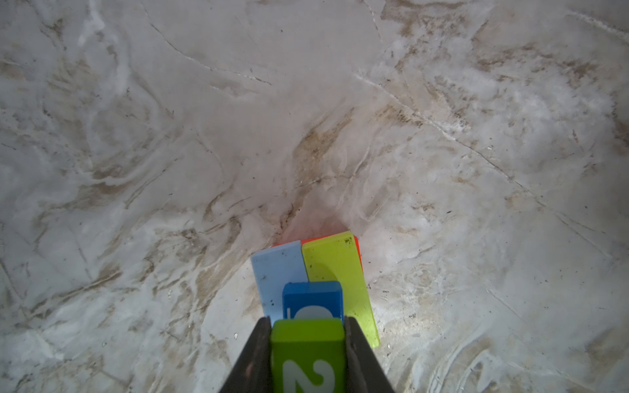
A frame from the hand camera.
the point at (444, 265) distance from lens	16.5 centimeters
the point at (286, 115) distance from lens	16.7 centimeters
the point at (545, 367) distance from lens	16.5 centimeters
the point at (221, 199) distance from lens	16.9 centimeters
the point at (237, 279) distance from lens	16.9 centimeters
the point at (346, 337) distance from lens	8.1 centimeters
